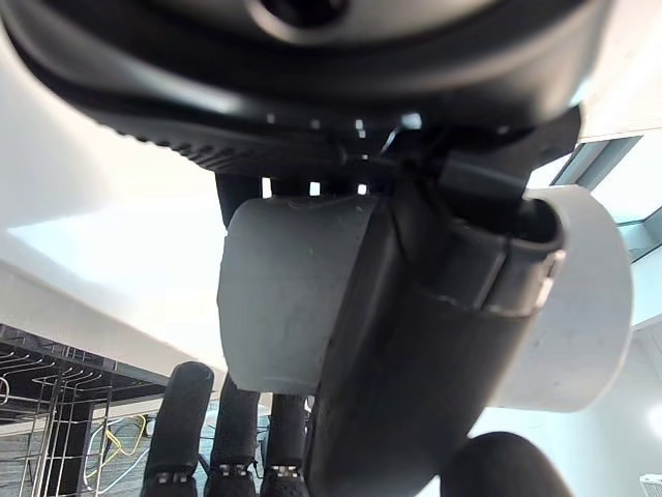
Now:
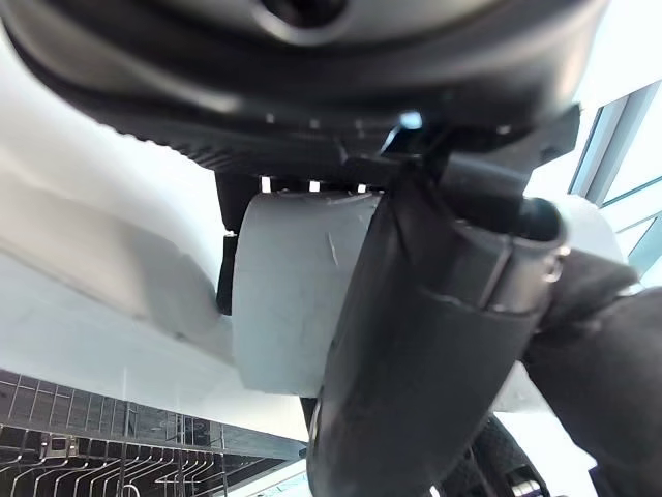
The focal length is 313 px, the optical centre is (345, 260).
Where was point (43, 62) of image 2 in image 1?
on the gripper
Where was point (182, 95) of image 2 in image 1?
on the gripper
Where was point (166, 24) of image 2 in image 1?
on the gripper
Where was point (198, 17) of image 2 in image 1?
on the gripper
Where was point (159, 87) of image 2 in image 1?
on the gripper
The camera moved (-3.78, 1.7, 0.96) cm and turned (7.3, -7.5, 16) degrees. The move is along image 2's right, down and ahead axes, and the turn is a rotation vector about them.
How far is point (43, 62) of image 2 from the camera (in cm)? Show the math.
Same point in image 1: it moves with the camera, so can't triangulate
Depth by eye ≈ 4.3 cm
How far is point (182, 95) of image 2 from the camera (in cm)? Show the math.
Same point in image 1: it moves with the camera, so can't triangulate
Depth by eye ≈ 4.5 cm
